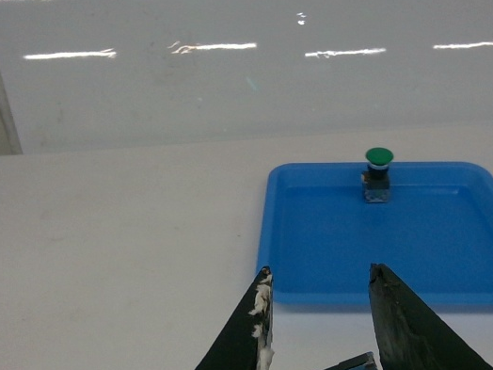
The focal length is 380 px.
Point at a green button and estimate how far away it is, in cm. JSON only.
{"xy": [380, 156], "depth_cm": 51.4}
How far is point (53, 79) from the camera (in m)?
0.69
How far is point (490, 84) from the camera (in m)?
0.74
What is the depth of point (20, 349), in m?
0.40
